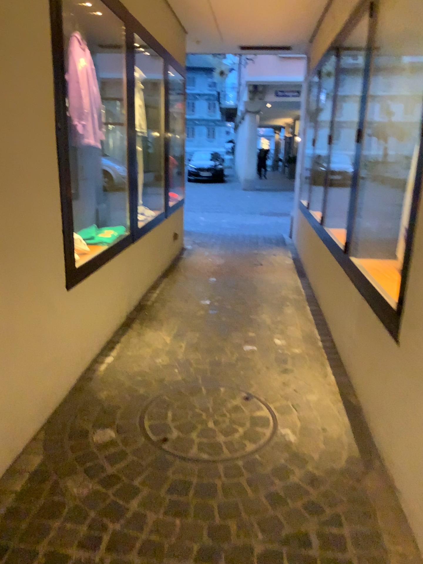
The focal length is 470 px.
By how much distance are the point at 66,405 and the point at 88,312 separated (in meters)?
0.61

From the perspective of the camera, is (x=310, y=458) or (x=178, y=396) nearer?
(x=310, y=458)

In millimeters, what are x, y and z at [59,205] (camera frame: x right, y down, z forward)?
(-728, -342, 2248)

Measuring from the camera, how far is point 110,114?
3.38 metres

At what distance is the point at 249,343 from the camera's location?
10.2 feet

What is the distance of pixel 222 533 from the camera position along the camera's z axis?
1.55m

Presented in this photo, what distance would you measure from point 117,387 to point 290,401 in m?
0.93

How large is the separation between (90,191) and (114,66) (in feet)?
2.95

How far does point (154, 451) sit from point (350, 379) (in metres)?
1.14

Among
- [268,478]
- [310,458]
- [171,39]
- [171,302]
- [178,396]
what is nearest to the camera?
[268,478]

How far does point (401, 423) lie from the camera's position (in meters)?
1.77

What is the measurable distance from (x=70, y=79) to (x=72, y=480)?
2.33 meters

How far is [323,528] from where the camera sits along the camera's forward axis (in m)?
1.59

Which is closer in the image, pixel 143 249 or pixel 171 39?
pixel 143 249

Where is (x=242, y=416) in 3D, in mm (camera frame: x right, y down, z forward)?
(154, 684, 2268)

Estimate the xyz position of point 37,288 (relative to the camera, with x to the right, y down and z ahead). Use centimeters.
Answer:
(-76, 6, 206)

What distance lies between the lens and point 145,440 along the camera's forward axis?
206 centimetres

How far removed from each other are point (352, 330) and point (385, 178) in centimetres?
98

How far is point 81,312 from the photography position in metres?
2.64

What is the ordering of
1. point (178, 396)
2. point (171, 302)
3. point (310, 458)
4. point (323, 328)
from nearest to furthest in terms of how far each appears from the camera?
1. point (310, 458)
2. point (178, 396)
3. point (323, 328)
4. point (171, 302)

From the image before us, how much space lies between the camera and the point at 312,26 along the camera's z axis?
4.74m

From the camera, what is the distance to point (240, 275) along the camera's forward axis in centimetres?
466

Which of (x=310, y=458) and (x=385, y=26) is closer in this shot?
(x=310, y=458)
